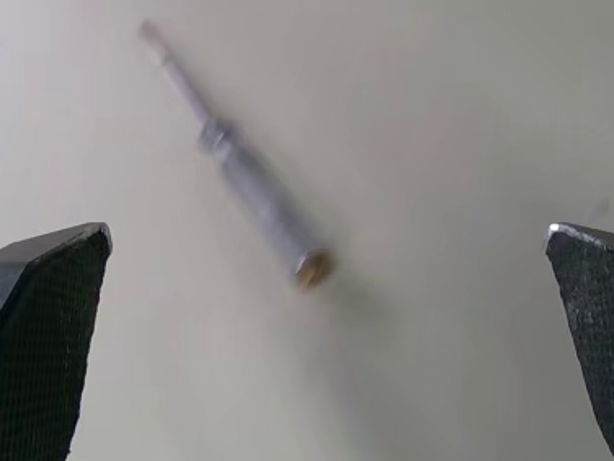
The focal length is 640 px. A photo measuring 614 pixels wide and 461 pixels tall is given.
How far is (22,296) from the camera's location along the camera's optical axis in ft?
0.22

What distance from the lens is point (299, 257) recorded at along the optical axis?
18.4cm

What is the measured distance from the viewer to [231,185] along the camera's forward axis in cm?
20.3

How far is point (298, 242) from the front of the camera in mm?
187

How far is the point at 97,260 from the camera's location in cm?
9.4

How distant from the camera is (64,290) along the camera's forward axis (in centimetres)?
8.1

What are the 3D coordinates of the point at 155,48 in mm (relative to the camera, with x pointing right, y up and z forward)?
(-57, 69, 238)

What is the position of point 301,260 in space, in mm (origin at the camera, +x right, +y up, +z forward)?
(-2, -8, 184)

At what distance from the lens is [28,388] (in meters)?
0.07

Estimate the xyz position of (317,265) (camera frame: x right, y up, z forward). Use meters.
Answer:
(0.003, -0.010, 0.185)

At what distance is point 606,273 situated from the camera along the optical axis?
8.9 centimetres

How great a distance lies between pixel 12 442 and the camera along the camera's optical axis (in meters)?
0.07
